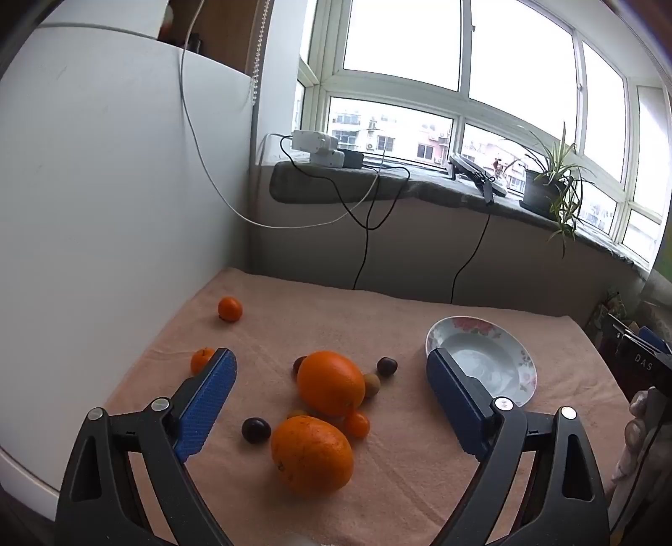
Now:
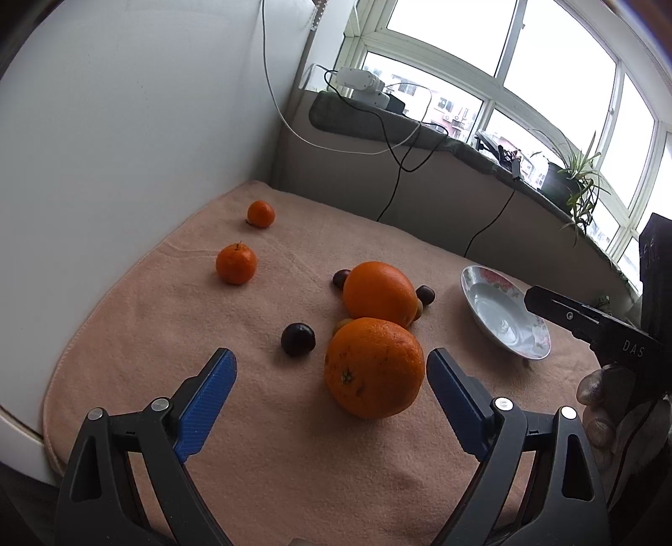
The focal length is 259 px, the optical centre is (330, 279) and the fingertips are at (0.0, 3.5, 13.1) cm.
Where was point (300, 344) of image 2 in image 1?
[257, 434]
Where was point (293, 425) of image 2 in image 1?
[252, 500]
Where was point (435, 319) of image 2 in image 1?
[399, 388]
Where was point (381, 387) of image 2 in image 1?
[304, 477]
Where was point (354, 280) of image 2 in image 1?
[302, 374]
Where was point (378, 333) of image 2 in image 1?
[298, 435]
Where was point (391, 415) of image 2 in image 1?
[329, 493]
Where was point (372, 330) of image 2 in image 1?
[294, 432]
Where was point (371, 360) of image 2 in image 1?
[292, 457]
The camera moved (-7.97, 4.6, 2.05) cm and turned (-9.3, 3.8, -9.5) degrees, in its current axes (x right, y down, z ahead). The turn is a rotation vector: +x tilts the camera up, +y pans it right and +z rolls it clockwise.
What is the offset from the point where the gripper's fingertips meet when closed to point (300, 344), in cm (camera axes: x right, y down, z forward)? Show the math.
Same point in image 1: (257, 434)
Lens distortion: too large to triangulate
Estimated depth ≈ 19.3 cm
Right of the camera ≈ -2.3 cm
Down from the camera ≈ 5.0 cm
Offset = (right, down, depth) − fingertips = (-2.3, 5.0, 19.3) − (0.0, 3.5, 13.1) = (-2.3, 1.5, 6.2) cm
Between the fingers? no
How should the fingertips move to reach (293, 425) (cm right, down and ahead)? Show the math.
Same point in image 1: (252, 500)
Lens distortion: too large to triangulate
Estimated depth ≈ 15.3 cm
Right of the camera ≈ -2.5 cm
Down from the camera ≈ 9.8 cm
Offset = (right, down, depth) − fingertips = (-2.5, 9.8, 15.3) − (0.0, 3.5, 13.1) = (-2.5, 6.3, 2.2) cm
Between the fingers? no
